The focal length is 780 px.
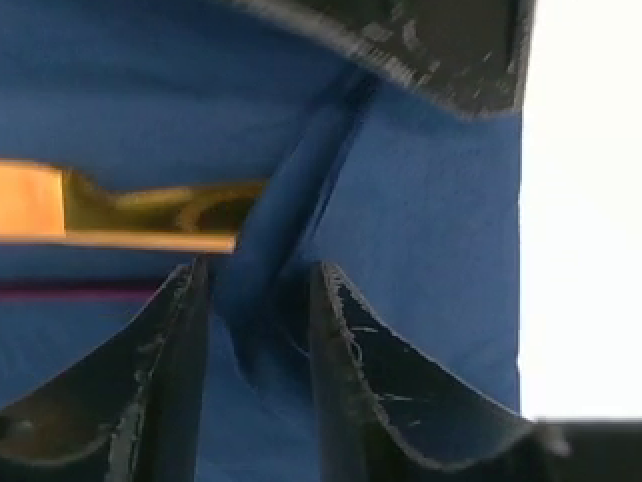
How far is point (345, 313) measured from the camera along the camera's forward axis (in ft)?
0.386

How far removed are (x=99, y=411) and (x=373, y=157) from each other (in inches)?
4.37

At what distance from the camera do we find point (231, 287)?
190 millimetres

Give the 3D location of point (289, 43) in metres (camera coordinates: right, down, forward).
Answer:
(-0.008, -0.046, 0.179)

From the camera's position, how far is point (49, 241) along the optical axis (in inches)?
7.64

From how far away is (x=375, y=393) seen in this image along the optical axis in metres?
0.088

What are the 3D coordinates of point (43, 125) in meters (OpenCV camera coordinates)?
(-0.069, -0.029, 0.188)

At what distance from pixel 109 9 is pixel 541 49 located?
0.330 ft

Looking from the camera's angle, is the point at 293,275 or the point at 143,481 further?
the point at 293,275

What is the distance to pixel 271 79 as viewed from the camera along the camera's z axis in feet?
0.594

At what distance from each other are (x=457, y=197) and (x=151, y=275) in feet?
0.253

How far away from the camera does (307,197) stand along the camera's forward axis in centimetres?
18.3

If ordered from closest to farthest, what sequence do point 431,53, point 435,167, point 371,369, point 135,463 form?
point 135,463 → point 371,369 → point 431,53 → point 435,167

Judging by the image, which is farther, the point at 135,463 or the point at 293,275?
the point at 293,275

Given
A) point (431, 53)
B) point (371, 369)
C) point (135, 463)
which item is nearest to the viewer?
point (135, 463)

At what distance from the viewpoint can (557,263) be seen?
18.6 cm

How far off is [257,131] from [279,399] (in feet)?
0.220

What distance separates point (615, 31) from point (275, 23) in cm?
7.6

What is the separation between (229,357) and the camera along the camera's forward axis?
19.7cm

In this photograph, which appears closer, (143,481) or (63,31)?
(143,481)

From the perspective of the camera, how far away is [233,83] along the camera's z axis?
0.597 feet

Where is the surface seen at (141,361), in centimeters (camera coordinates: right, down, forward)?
(-2.2, 1.5, 9.7)
